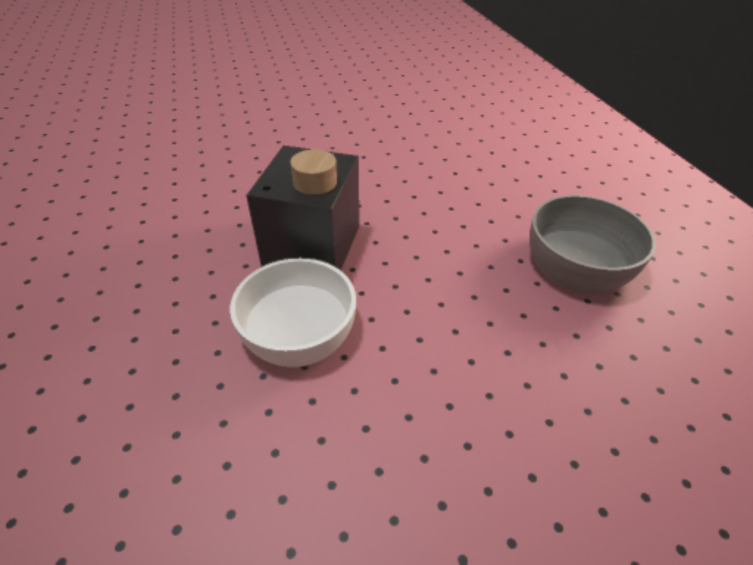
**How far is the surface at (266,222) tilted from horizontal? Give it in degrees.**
~90°.

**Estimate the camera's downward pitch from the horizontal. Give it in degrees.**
~45°.

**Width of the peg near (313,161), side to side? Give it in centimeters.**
~3.4 cm.

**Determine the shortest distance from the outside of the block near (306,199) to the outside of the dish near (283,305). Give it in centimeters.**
~1.0 cm.

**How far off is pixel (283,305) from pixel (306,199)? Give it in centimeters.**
~8.3 cm.

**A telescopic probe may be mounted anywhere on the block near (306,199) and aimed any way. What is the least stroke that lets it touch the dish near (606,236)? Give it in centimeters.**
~15.1 cm.

